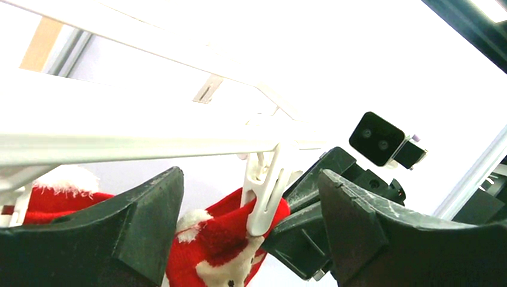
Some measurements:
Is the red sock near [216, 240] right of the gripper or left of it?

left

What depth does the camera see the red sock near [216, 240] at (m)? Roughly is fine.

0.16 m

